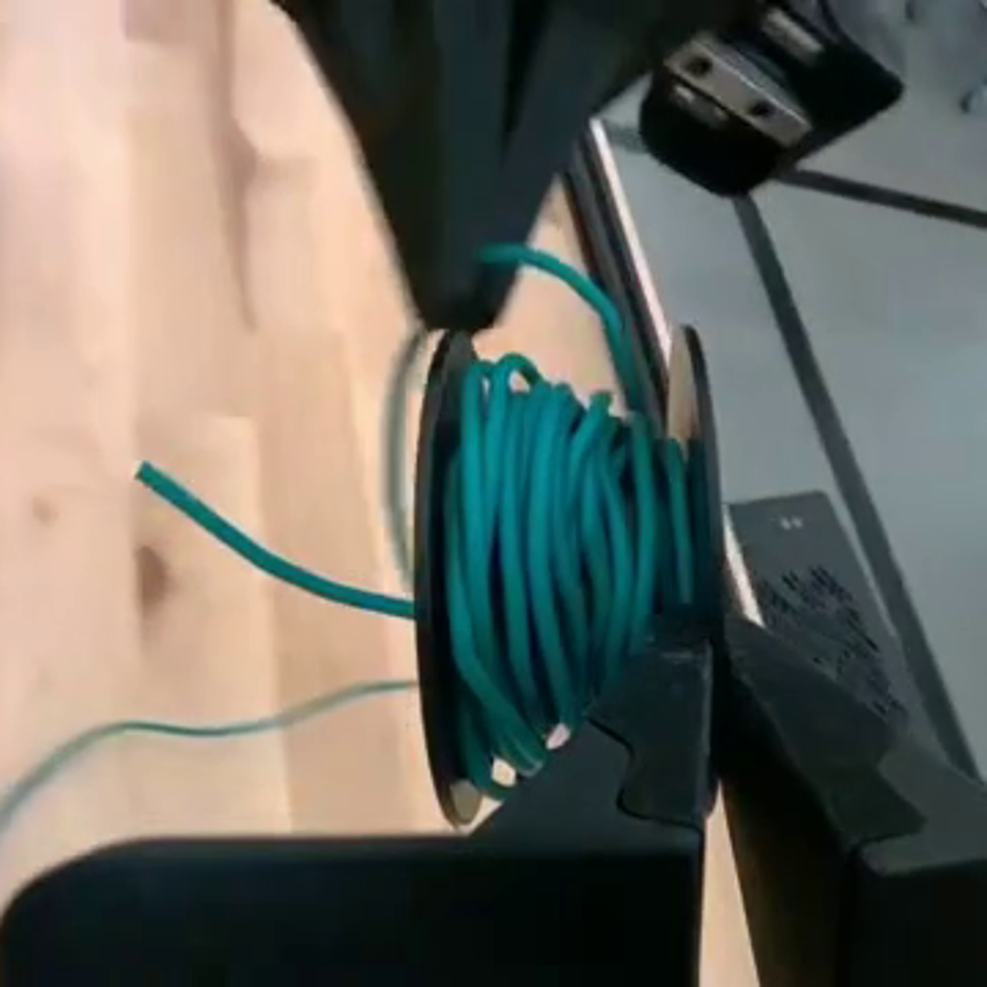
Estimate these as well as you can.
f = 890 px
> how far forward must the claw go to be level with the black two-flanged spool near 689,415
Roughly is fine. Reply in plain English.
The forward distance from the fingertips along the approach axis to the black two-flanged spool near 689,415 is 2 cm.
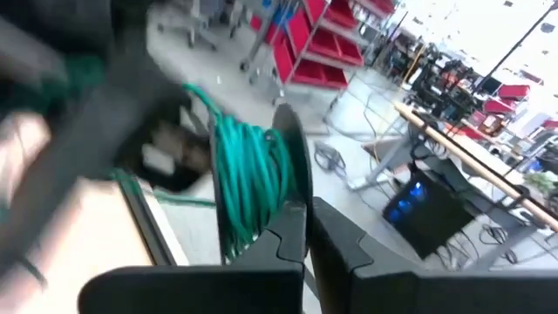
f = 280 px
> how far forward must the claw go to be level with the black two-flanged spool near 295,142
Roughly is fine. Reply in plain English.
The forward distance from the fingertips along the approach axis to the black two-flanged spool near 295,142 is 2 cm.
